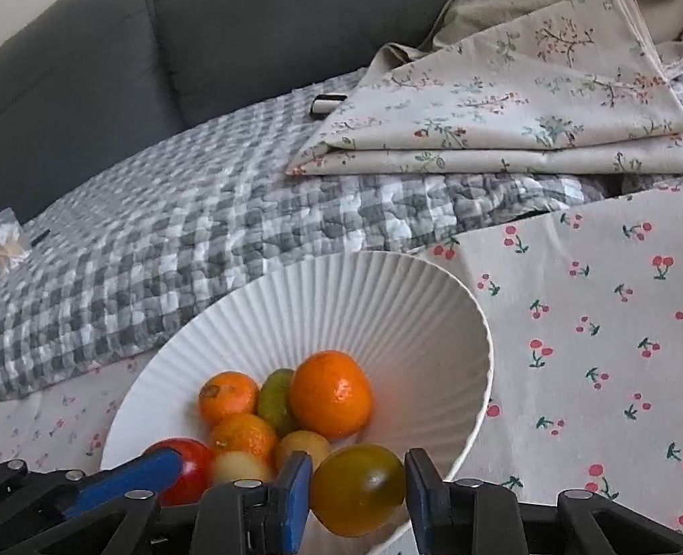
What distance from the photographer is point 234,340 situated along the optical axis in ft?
1.013

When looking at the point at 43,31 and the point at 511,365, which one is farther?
the point at 43,31

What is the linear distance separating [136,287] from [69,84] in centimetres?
70.8

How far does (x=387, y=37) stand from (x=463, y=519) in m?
0.732

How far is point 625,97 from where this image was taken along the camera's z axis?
31.5cm

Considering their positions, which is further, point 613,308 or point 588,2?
point 588,2

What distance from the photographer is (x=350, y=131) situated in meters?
0.373

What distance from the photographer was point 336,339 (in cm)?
28.6

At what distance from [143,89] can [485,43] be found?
2.122 feet

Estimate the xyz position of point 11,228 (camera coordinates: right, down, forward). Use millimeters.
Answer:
(-467, -84, 598)

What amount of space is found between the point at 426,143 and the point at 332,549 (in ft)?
0.902

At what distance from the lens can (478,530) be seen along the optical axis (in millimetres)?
72

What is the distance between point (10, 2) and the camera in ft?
3.059

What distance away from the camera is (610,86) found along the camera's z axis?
1.095ft

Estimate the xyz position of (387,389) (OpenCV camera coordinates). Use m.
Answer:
(0.023, 0.056, 0.244)

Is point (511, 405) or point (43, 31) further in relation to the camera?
point (43, 31)

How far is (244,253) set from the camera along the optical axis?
14.53 inches
